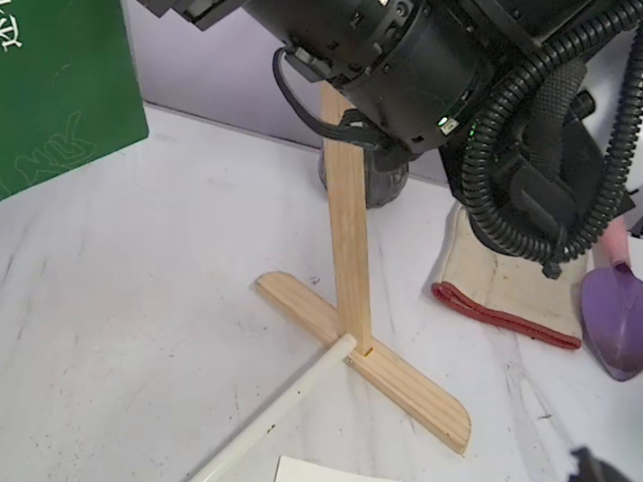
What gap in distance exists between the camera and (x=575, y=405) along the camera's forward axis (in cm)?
52.9

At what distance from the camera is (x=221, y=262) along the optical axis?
62.3 cm

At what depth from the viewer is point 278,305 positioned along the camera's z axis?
0.584 metres

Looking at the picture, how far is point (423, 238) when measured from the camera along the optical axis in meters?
0.664

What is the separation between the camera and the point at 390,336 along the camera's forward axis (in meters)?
0.569

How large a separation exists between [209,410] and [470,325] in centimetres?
24.5

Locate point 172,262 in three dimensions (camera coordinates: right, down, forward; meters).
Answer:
(-0.156, 0.017, 0.620)

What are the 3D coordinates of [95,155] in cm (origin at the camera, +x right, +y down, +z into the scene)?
(-9.9, -3.6, 25.4)

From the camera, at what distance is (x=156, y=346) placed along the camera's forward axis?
54.5 centimetres

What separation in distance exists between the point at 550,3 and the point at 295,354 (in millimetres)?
389

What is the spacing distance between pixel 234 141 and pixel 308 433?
1.312ft

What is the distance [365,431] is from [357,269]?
0.119 metres

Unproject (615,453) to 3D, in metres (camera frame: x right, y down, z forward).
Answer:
(0.218, 0.145, 0.501)

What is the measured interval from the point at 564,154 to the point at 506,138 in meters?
0.024

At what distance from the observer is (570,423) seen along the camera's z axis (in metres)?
0.516

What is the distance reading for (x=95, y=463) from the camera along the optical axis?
0.469 meters

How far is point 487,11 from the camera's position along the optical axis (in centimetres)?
22.3

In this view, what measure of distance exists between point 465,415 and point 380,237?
0.207 m
